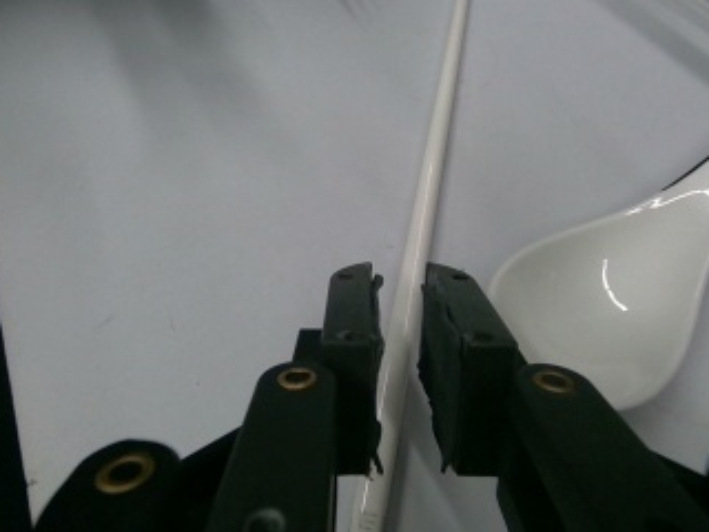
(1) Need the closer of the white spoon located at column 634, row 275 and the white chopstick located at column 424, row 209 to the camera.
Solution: Looking at the white spoon located at column 634, row 275 and the white chopstick located at column 424, row 209, what sits nearer the lens is the white spoon.
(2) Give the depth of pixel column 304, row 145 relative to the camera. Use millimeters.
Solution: The depth at pixel column 304, row 145 is 166 millimeters.
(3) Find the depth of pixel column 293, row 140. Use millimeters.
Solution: From where the picture was taken, pixel column 293, row 140 is about 168 millimeters away.
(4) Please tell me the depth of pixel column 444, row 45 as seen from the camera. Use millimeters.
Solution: In this image, the depth of pixel column 444, row 45 is roughly 178 millimeters.
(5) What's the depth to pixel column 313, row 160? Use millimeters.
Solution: The camera sees pixel column 313, row 160 at a depth of 163 millimeters.
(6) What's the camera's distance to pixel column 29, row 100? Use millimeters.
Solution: Pixel column 29, row 100 sits 199 millimeters from the camera.
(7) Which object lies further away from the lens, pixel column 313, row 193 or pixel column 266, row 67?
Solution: In this photo, of pixel column 313, row 193 and pixel column 266, row 67, the more distant one is pixel column 266, row 67.
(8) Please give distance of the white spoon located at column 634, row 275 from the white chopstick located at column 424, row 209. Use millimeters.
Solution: Straight-line distance, the white spoon located at column 634, row 275 to the white chopstick located at column 424, row 209: 59 millimeters.
